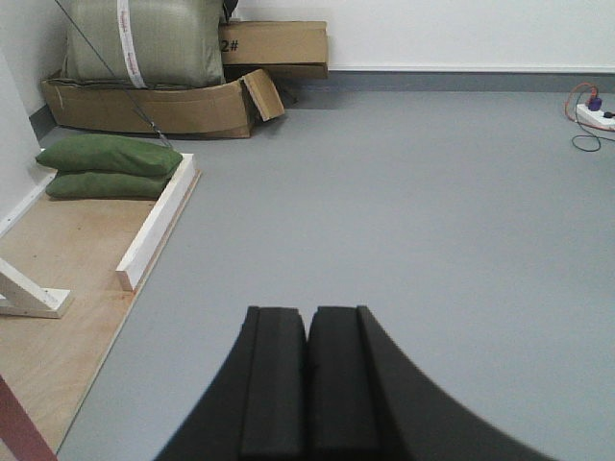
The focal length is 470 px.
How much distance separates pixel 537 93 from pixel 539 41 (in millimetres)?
264

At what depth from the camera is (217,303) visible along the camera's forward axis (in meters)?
1.358

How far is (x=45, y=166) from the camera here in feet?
5.723

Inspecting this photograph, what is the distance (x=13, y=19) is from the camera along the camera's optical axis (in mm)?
1988

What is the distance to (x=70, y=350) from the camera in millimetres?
1226

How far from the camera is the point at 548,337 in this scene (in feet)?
4.060

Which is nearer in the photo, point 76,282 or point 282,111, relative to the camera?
point 76,282

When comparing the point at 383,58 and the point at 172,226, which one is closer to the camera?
the point at 172,226

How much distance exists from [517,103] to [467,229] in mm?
1136

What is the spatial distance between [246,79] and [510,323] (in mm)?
1428

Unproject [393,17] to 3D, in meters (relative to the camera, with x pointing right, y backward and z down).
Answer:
(0.424, -2.351, -0.971)

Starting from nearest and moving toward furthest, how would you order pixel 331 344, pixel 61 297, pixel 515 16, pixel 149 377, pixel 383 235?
pixel 331 344 → pixel 149 377 → pixel 61 297 → pixel 383 235 → pixel 515 16

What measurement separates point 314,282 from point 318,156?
0.767m

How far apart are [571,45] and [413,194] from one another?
131.9cm

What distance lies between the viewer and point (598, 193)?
5.760ft

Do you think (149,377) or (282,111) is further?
(282,111)

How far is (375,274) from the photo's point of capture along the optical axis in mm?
1439

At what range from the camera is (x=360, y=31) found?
2.407 meters

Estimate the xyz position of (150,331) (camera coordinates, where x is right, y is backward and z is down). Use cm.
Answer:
(-42.1, -128.4, 31.4)

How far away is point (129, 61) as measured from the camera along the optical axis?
6.365 feet

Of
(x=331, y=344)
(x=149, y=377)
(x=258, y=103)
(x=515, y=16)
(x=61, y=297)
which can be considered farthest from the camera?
(x=515, y=16)

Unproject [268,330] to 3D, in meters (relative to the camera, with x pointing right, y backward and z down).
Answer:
(-0.010, -0.123, 0.030)

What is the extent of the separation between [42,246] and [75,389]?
0.616 meters
